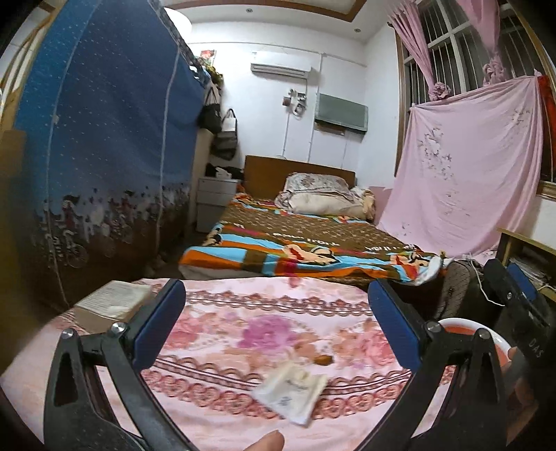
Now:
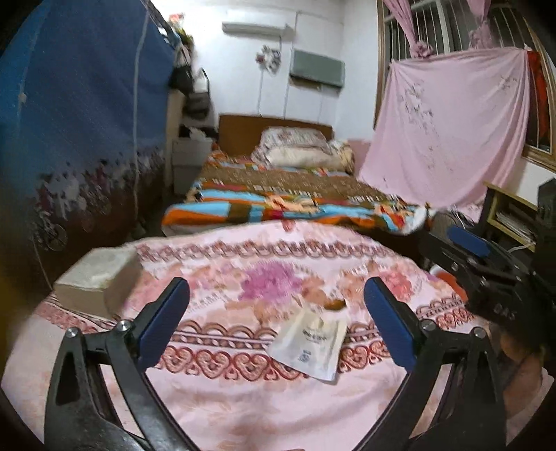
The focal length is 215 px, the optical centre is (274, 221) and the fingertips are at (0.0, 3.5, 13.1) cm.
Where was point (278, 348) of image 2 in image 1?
[262, 392]
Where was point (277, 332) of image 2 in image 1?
[264, 378]
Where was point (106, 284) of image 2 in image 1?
[122, 315]
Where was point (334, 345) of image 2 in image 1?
[312, 395]
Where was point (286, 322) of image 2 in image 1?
[274, 370]
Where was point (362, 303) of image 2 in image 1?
[350, 359]
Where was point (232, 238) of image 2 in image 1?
[240, 289]
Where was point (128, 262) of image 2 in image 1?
[143, 298]
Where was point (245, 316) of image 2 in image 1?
[238, 361]
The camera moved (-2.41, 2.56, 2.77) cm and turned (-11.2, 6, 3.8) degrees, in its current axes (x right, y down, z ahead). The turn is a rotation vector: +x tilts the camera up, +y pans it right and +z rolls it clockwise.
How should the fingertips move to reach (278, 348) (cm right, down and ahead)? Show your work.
In image 1: (262, 392)
Lens distortion: noticeable, but triangulation still works here
With the camera's turn undone = (262, 392) rotated by (11.2, -6, -3.8) degrees = (251, 334)
Parallax in x = 251 - 278 = -27 px
Pixels from centre = 251 - 274 = -23 px
Depth = (focal length * move right - pixels from centre * move ahead) / parallax = (215 * (-2.41) - (-23) * 2.77) / (-27) = (-518.15 - (-63.71)) / (-27) = -454.44 / (-27) = 16.8 cm
Right of the camera ~ 0.4 cm
Down from the camera ~ 11.5 cm
From the fingertips = (right, down, depth) - fingertips = (0.4, 11.5, 16.8) - (0.0, 3.5, 13.1) = (0.4, 8.0, 3.7) cm
Would the fingertips close on that exact spot? no
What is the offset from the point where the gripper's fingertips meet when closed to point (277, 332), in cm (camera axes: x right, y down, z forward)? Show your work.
In image 1: (264, 378)
Lens distortion: noticeable, but triangulation still works here
With the camera's turn undone = (264, 378) rotated by (11.2, -6, -3.8) degrees = (252, 323)
Parallax in x = 252 - 277 = -25 px
Pixels from centre = 252 - 274 = -22 px
Depth = (focal length * move right - pixels from centre * move ahead) / parallax = (215 * (-2.41) - (-22) * 2.77) / (-25) = (-518.15 - (-60.94)) / (-25) = -457.21 / (-25) = 18.3 cm
Right of the camera ~ 0.3 cm
Down from the camera ~ 10.5 cm
From the fingertips = (right, down, depth) - fingertips = (0.3, 10.5, 18.3) - (0.0, 3.5, 13.1) = (0.3, 7.0, 5.2) cm
Would the fingertips close on that exact spot? no
